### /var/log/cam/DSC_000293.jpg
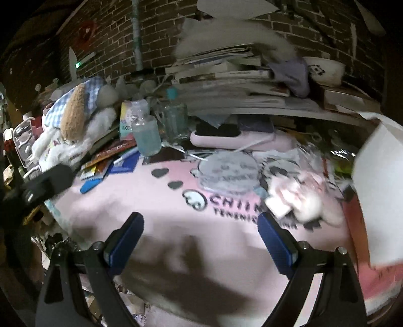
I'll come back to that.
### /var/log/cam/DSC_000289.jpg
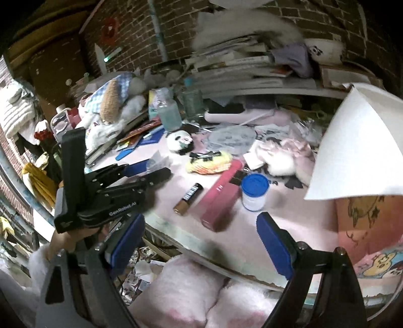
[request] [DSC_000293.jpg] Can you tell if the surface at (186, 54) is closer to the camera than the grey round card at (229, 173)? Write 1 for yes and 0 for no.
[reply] 0
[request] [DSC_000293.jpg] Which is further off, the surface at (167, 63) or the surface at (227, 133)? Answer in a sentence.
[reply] The surface at (167, 63) is farther.
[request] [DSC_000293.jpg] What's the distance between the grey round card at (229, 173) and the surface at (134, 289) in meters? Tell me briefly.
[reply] Looks like 0.20 metres.
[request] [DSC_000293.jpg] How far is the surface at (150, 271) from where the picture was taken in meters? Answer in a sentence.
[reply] The camera is 0.12 metres from the surface at (150, 271).
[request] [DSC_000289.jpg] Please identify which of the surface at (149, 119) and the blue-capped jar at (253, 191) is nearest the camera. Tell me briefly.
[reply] the blue-capped jar at (253, 191)
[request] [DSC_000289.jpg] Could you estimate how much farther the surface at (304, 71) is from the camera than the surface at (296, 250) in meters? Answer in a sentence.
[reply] My estimate is 0.18 metres.
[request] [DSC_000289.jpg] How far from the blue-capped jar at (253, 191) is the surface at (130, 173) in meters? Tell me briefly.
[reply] Looks like 0.19 metres.
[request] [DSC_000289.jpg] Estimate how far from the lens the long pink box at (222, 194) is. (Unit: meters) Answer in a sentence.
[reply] The depth is 0.18 metres.
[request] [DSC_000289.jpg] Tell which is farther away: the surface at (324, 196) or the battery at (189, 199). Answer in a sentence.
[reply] The more distant is the battery at (189, 199).
